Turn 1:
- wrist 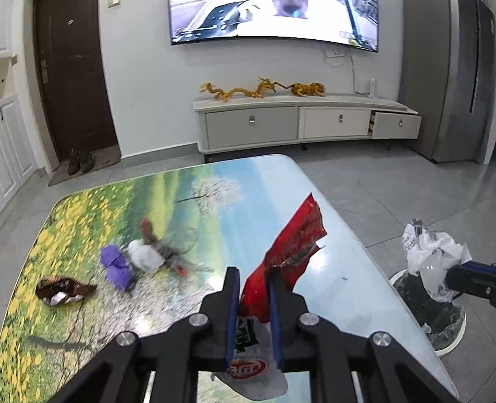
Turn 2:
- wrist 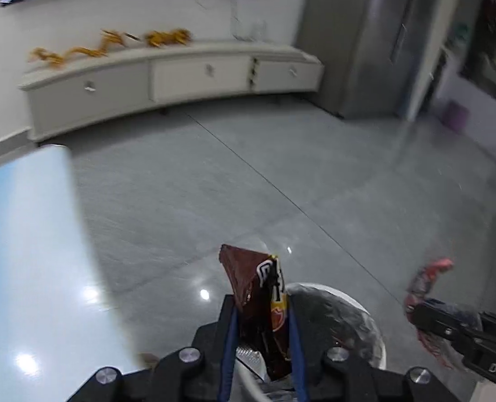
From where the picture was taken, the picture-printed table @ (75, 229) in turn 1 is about 0.37 metres away.
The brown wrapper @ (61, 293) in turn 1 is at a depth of 0.23 metres.
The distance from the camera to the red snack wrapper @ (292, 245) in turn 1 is 0.12 metres.
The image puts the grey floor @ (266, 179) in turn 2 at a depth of 1.13 metres.
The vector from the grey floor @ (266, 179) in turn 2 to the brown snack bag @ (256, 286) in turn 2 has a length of 1.04 metres.
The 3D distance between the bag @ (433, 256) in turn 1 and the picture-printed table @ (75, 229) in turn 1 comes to 0.52 metres.
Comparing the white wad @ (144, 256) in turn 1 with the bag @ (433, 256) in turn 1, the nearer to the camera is the bag.
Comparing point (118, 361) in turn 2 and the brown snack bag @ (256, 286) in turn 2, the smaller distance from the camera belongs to the brown snack bag @ (256, 286) in turn 2.
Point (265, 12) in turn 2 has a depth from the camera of 1.58 metres.
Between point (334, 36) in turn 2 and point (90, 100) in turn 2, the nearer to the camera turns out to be point (90, 100) in turn 2.
